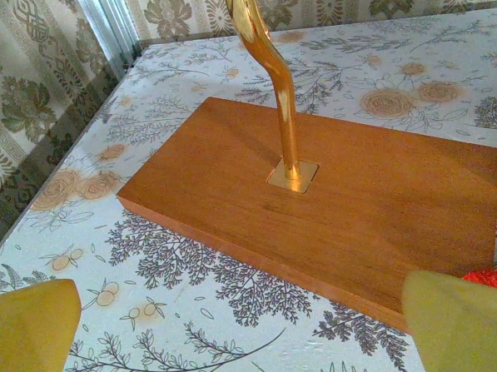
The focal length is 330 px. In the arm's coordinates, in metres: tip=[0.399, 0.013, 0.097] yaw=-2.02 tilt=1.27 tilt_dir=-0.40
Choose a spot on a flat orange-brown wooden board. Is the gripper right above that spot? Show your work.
Flat orange-brown wooden board: at (314, 214)
Spot straight below the gripper: below the image
Offset right in the image ≈ 0.033 m
Offset up in the image ≈ 0.072 m
Image right, in the arm's axes = (cos(yaw), sin(yaw)) = (cos(-2.02), sin(-2.02)) = (-0.434, -0.901)
Image up, in the arm's axes = (-sin(yaw), cos(yaw)) = (0.901, -0.434)
Move = offset right × image right + offset up × image up = 0.033 × (-0.434, -0.901) + 0.072 × (0.901, -0.434) = (0.051, -0.061) m
New position = tip + move = (0.399, 0.013) + (0.051, -0.061) = (0.450, -0.048) m
Distance to move = √(0.051² + (-0.061)²) = 0.080 m
Lined up (within 0.02 m)? 0.080 ≥ 0.02, so no
